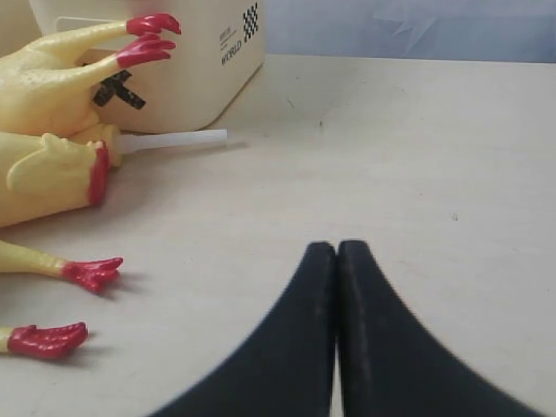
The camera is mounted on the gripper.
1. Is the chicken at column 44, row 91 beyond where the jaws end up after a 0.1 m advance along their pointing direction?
Yes
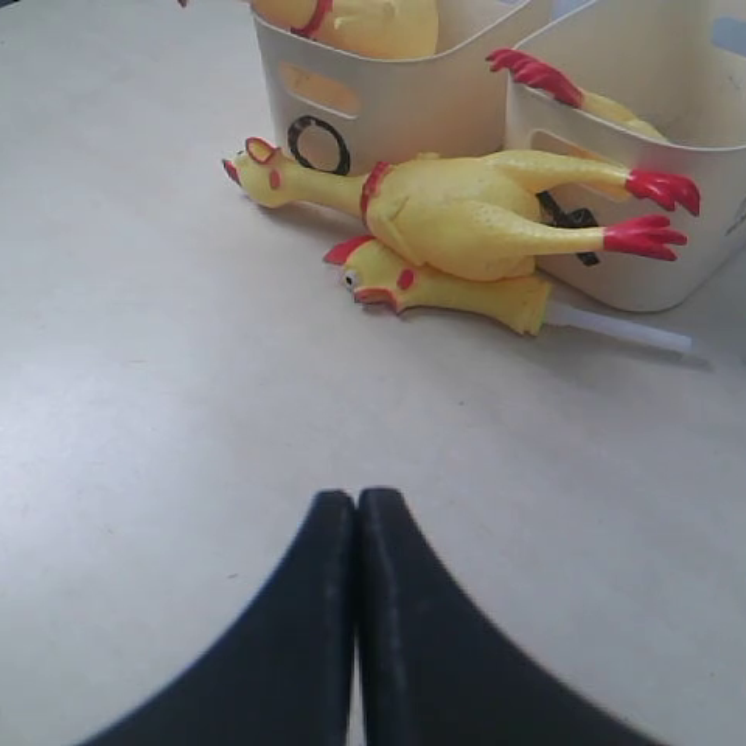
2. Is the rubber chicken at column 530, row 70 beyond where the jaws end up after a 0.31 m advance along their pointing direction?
Yes
